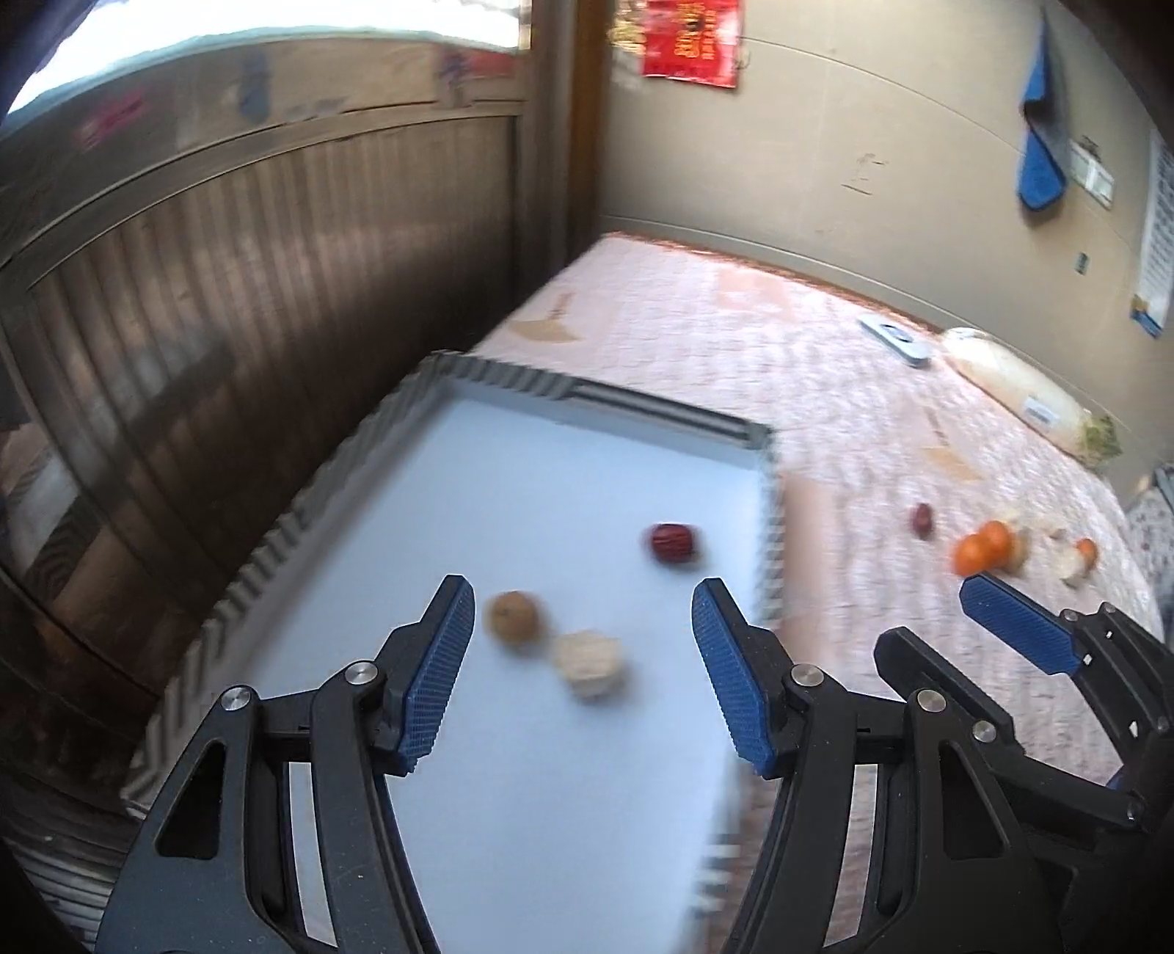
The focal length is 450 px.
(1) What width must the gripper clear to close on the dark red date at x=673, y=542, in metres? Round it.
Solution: 0.03
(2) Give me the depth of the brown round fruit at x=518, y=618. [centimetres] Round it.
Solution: 18
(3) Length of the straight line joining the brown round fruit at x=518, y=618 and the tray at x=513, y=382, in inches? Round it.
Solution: 6
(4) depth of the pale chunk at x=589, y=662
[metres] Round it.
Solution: 0.17
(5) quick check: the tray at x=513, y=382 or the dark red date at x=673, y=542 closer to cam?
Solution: dark red date
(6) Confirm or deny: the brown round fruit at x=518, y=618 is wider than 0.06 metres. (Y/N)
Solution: N.
